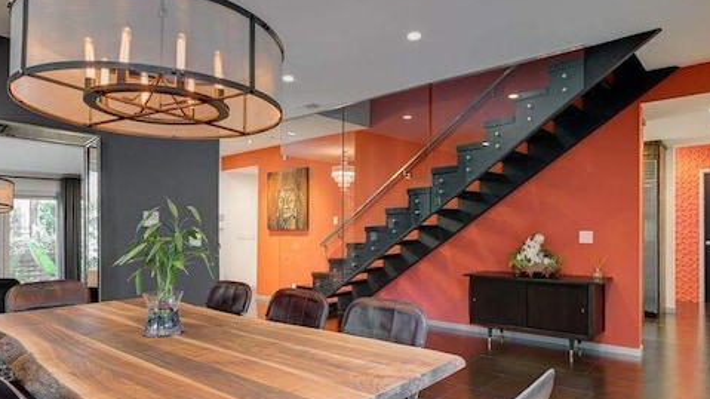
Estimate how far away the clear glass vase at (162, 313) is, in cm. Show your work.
Endpoints: (162, 293), (162, 337)
Physical size ≈ 19.5 cm
Apparent size = 337 − 293 = 44 px
Focal length ≈ 460 px
Distance = focal length × physical size / apparent size = 460 × 19.5 / 44 = 203.9 cm
